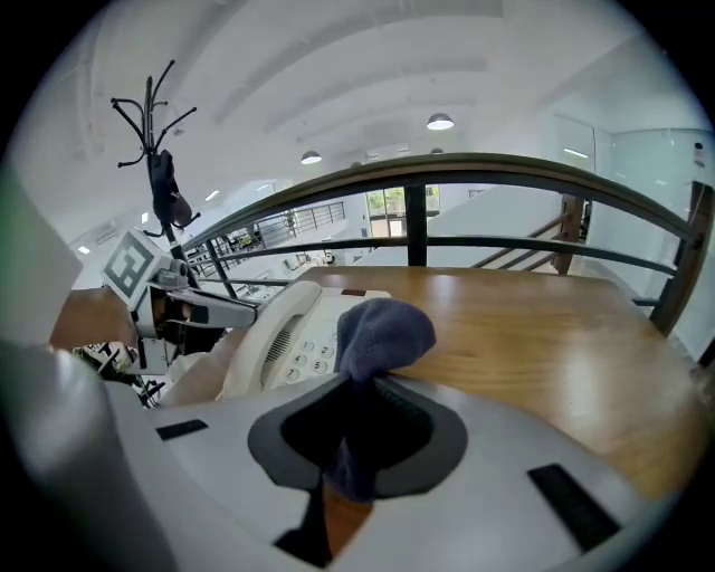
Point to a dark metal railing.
column 415, row 212
